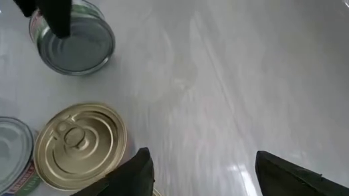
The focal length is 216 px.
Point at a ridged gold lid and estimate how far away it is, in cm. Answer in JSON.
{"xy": [80, 144], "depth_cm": 19.9}
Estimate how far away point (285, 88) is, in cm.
26.5
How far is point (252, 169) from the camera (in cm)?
22.6
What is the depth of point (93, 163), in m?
0.190
